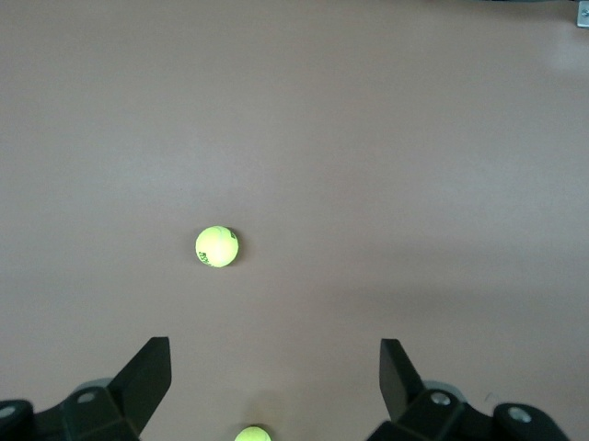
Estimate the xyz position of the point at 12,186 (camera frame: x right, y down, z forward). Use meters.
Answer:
(-0.500, -0.066, 0.620)

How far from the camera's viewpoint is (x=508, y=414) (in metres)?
0.099

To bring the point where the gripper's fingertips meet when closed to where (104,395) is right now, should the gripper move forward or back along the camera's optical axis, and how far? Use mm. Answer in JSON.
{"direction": "back", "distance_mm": 49}

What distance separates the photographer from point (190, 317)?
2.071 feet

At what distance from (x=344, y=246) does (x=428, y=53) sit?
0.356 metres

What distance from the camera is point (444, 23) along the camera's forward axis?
23.39 inches

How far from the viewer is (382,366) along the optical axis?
0.157 meters

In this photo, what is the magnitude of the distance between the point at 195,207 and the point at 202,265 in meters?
0.102

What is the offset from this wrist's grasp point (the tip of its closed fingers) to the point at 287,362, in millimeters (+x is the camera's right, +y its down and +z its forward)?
(-7, 184, 469)

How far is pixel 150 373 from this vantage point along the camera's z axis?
0.132m

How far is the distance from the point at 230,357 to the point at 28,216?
0.436 metres

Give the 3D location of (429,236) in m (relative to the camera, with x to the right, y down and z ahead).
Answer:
(0.228, 0.021, 0.616)

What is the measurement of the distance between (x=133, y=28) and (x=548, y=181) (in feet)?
2.489

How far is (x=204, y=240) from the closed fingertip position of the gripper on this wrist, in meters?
0.432

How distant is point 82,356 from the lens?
63.7 cm

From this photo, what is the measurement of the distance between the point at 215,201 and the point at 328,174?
0.655 ft

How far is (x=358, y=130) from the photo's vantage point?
1.992 ft

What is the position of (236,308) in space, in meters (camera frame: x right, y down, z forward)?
(-0.107, 0.148, 0.629)

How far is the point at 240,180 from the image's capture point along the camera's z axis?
2.019ft

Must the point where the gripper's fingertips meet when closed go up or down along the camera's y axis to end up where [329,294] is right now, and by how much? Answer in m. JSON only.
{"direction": "down", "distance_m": 0.060}

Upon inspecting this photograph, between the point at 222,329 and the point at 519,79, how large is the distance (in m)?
0.669

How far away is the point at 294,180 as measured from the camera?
0.614 meters
